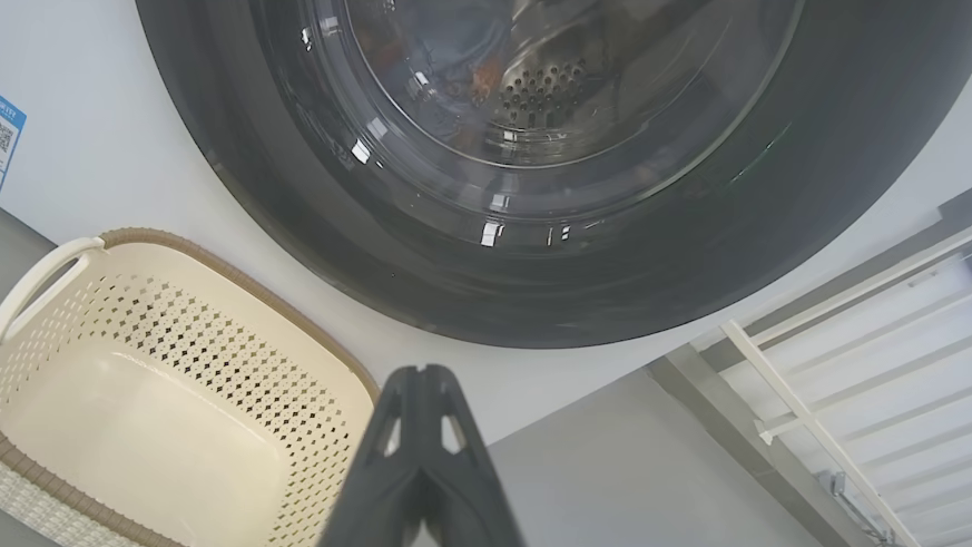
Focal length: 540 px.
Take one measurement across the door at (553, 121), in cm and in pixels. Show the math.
Actual span ~ 46.4 cm
Opposite edges: (183, 121), (940, 121)
Span in the image = 940 - 183 = 757 px
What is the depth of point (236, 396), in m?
0.551
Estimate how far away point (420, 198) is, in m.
0.416
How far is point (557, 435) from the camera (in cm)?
100.8
